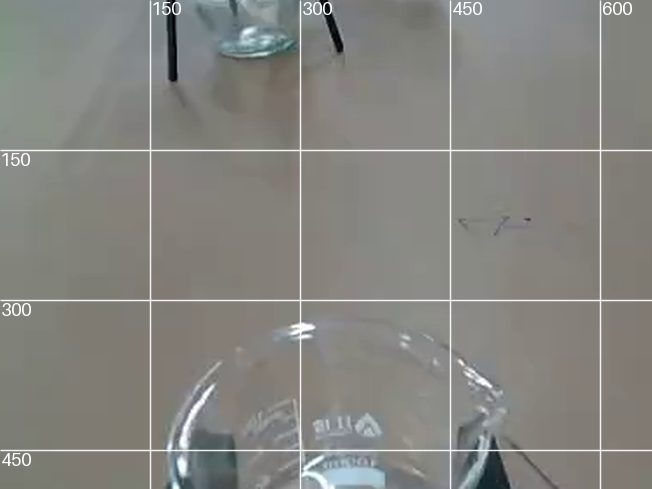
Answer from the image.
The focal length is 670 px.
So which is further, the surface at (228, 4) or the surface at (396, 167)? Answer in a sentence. Depth comparison of the surface at (228, 4) and the surface at (396, 167): the farther is the surface at (228, 4).
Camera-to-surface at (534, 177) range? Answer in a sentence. Along the camera's viewing axis, the surface at (534, 177) is 31.6 cm out.
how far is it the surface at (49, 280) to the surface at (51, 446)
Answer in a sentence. The distance separating the surface at (49, 280) and the surface at (51, 446) is roughly 9.1 cm.
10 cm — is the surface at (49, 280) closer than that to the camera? No
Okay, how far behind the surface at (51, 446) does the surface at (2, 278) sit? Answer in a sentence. The range offset of the surface at (2, 278) beyond the surface at (51, 446) is 7.5 cm.
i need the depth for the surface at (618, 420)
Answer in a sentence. The surface at (618, 420) appears at a camera distance of 20.3 cm.
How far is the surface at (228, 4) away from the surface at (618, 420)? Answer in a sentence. The distance separating the surface at (228, 4) and the surface at (618, 420) is roughly 36.4 cm.
